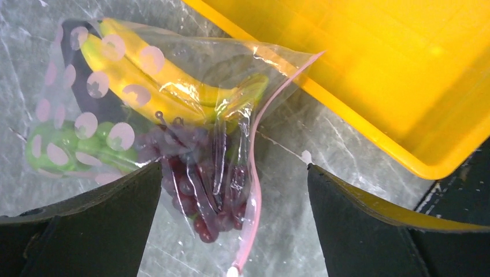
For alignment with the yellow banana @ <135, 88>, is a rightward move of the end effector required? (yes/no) no
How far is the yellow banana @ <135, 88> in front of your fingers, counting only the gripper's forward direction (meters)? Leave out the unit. 0.099
